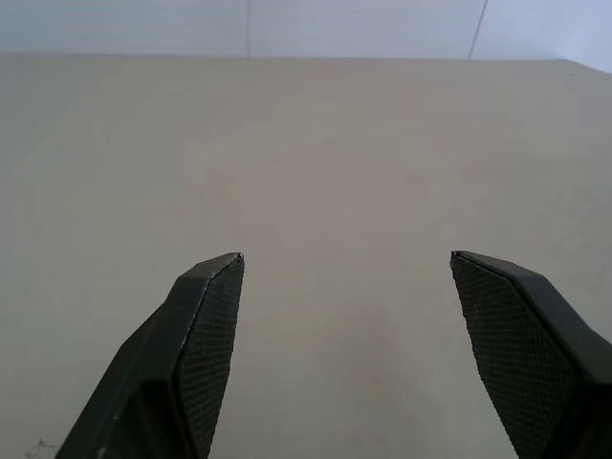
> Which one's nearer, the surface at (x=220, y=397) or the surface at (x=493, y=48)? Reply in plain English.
Comparing how far the surface at (x=220, y=397) and the surface at (x=493, y=48) are from the camera, the nearer is the surface at (x=220, y=397).
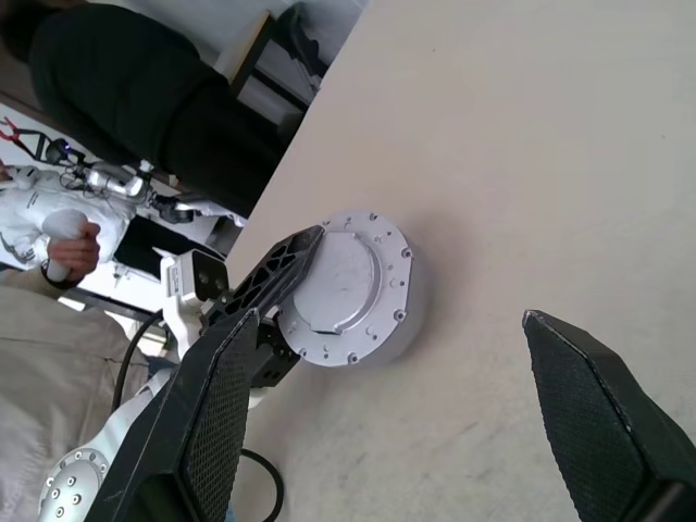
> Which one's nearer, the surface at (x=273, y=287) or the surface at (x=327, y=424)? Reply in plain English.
Comparing how far the surface at (x=273, y=287) and the surface at (x=327, y=424) are from the camera, the nearer is the surface at (x=273, y=287).
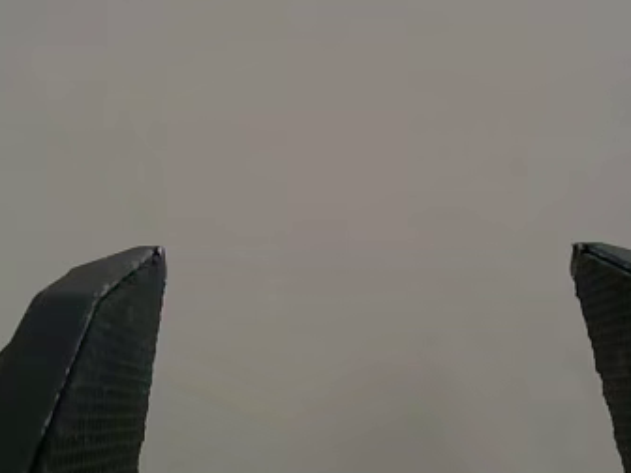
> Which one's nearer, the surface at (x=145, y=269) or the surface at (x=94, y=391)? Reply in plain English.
Comparing how far the surface at (x=145, y=269) and the surface at (x=94, y=391) are from the camera, the nearer is the surface at (x=94, y=391).
